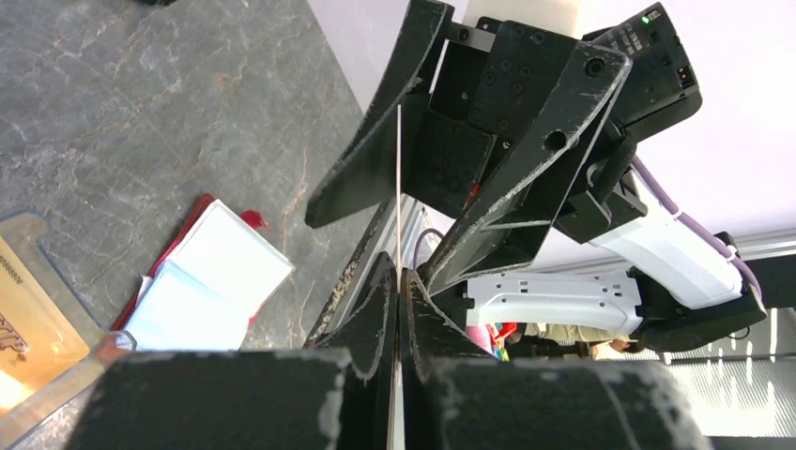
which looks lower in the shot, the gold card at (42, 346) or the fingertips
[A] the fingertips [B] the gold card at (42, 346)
B
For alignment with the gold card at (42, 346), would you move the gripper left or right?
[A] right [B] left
B
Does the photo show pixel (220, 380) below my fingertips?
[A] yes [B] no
A
